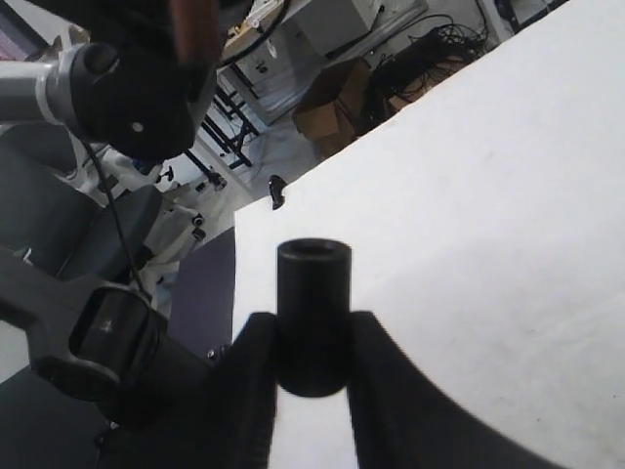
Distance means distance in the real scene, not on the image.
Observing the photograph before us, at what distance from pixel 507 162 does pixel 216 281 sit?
0.410 metres

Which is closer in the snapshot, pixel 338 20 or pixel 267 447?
pixel 267 447

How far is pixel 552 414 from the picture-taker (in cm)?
31.6

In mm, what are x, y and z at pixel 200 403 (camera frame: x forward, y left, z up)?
(77, 18, -30)

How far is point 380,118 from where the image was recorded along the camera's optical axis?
2030 mm

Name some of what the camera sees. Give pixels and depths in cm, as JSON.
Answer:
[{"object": "matte black sleeve", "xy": [313, 314], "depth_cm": 10.4}]

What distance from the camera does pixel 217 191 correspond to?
9.120 ft

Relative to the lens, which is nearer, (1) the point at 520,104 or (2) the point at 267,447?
(2) the point at 267,447

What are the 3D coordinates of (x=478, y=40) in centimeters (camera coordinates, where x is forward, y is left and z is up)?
(202.9, -69.0, 72.5)

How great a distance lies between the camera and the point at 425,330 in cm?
41.7

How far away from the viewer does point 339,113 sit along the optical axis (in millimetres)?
2034

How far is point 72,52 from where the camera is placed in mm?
300

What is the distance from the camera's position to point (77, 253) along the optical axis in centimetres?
221.0

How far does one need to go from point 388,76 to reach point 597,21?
1.504m

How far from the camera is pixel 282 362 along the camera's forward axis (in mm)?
109

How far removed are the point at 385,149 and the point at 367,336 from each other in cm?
56.4

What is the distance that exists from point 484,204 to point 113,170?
7.577 feet
